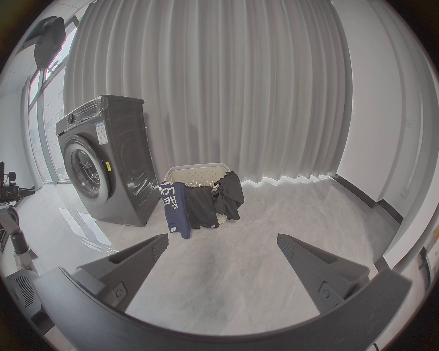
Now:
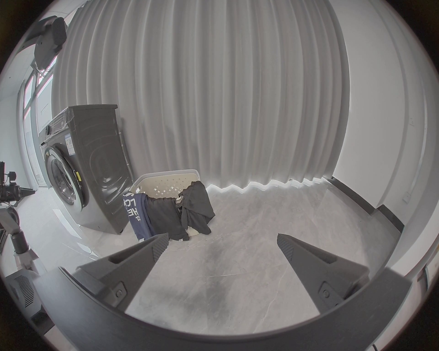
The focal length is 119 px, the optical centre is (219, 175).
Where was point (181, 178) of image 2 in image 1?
[209, 170]
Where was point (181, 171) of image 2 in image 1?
[209, 164]
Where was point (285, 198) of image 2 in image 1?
[296, 192]
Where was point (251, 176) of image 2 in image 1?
[264, 172]
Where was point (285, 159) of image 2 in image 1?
[295, 157]
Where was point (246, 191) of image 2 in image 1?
[260, 186]
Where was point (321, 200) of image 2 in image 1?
[327, 194]
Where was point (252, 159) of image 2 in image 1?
[267, 156]
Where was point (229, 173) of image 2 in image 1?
[246, 169]
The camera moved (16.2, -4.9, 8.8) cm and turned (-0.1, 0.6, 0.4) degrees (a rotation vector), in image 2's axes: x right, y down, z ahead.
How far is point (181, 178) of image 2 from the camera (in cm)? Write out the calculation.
Same point in image 1: (209, 170)
Lens distortion: small
Corrected for the turn = (209, 170) rotated by (0.1, -0.6, -0.4) degrees = (208, 170)
Disparity in x = 208 - 181 = 27 px
Pixels from centre = 208 - 219 = -11 px
Depth = (focal length * move right - pixels from centre * move ahead) / disparity = (119 * 16.2 - (-11) * 8.8) / 27 = (1927.8 - (-96.8)) / 27 = 2024.6 / 27 = 75.0 cm
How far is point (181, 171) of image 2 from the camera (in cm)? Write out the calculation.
Same point in image 1: (209, 164)
Lens distortion: small
Corrected for the turn = (209, 164) rotated by (0.1, -0.6, -0.4) degrees = (208, 164)
Disparity in x = 208 - 181 = 27 px
Pixels from centre = 208 - 219 = -11 px
Depth = (focal length * move right - pixels from centre * move ahead) / disparity = (119 * 16.2 - (-11) * 8.8) / 27 = (1927.8 - (-96.8)) / 27 = 2024.6 / 27 = 75.0 cm
